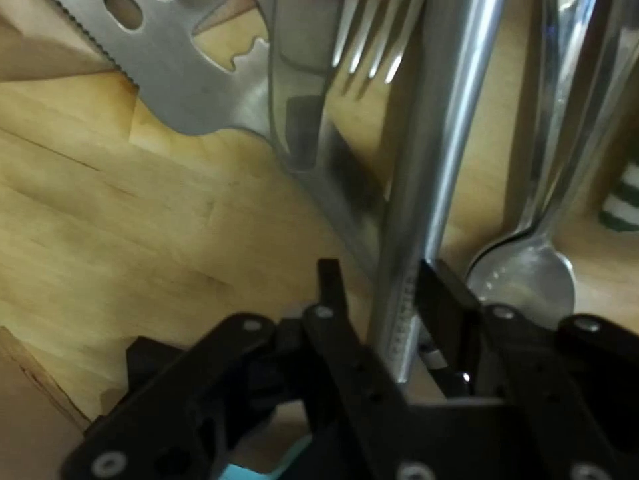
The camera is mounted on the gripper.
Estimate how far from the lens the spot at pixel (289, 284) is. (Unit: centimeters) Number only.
21.7

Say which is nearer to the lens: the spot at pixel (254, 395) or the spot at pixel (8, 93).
spot at pixel (254, 395)

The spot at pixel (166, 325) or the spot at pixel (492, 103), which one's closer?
spot at pixel (492, 103)

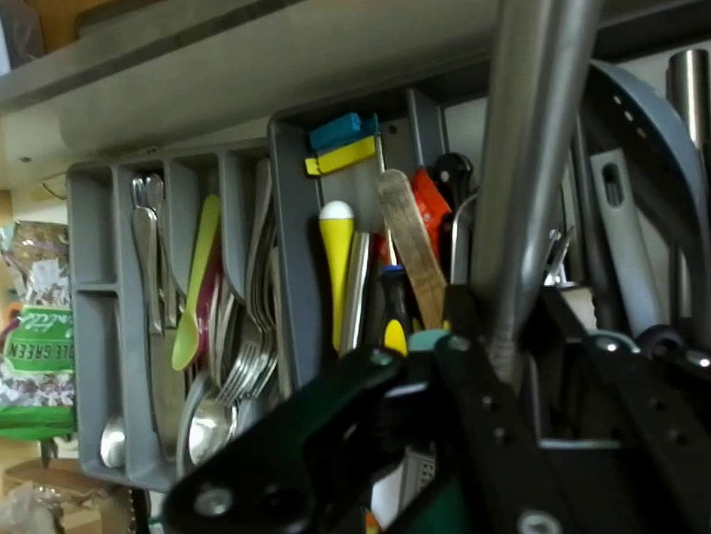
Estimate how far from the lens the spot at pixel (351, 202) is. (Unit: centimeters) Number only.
42.6

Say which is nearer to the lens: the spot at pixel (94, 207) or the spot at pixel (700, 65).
spot at pixel (700, 65)

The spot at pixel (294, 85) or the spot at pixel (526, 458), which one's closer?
spot at pixel (526, 458)

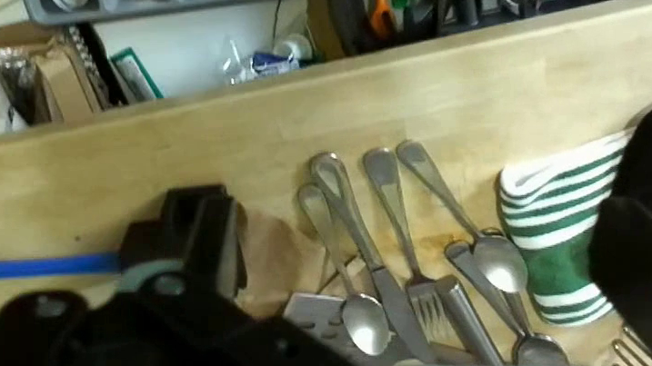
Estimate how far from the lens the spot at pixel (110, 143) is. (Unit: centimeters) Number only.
48.8

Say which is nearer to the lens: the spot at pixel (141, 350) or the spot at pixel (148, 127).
spot at pixel (141, 350)

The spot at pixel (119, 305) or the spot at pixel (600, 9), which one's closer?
spot at pixel (119, 305)

